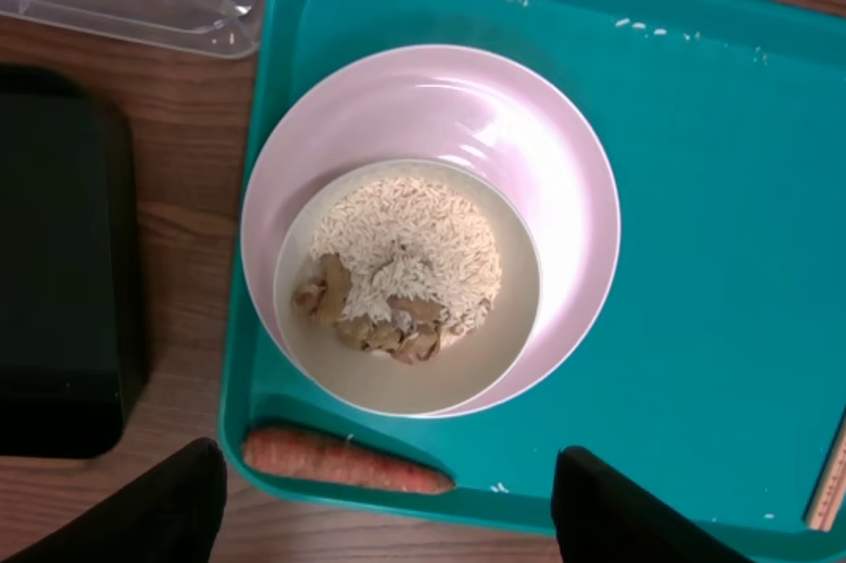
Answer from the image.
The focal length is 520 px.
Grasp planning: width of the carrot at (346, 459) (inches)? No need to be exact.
Looks like 1in.
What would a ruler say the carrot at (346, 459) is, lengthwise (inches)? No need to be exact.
That's around 5in.
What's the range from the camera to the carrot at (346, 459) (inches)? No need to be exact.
That's 11in.
